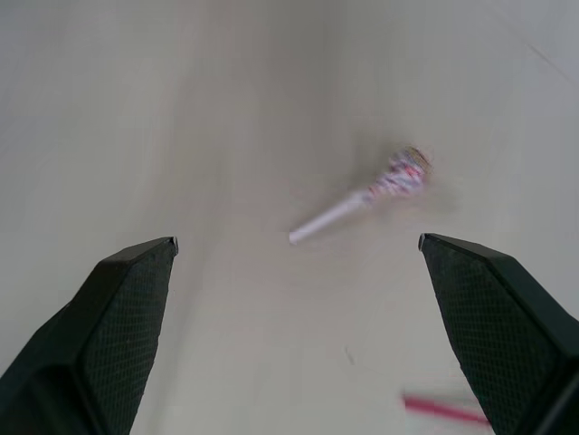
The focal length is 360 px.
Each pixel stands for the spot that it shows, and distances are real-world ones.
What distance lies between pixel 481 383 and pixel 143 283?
7.5 centimetres

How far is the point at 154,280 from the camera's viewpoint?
87 mm

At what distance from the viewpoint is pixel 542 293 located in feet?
0.215

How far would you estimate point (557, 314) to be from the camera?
0.202 ft

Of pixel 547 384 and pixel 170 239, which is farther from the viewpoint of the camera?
pixel 170 239

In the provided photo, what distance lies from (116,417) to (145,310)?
22mm

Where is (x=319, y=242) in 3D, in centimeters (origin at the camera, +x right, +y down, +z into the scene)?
(1.9, 1.4, 19.0)

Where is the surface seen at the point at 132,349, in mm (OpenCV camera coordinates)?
(-31, 27, 72)

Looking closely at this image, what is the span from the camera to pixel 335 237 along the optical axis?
191 millimetres

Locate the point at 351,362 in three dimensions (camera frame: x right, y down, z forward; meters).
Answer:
(0.029, 0.063, 0.153)

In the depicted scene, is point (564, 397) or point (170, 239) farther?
point (170, 239)

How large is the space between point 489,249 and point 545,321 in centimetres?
2.1

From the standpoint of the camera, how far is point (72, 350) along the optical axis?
2.23 inches

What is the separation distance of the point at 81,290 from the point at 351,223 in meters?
0.148

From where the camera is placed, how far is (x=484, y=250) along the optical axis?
0.258ft

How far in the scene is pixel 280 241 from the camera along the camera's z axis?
19.0 centimetres

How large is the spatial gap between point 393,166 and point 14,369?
7.63 inches

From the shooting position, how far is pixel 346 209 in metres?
0.199

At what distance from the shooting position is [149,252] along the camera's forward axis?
0.085 m

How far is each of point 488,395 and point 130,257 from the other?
80 millimetres
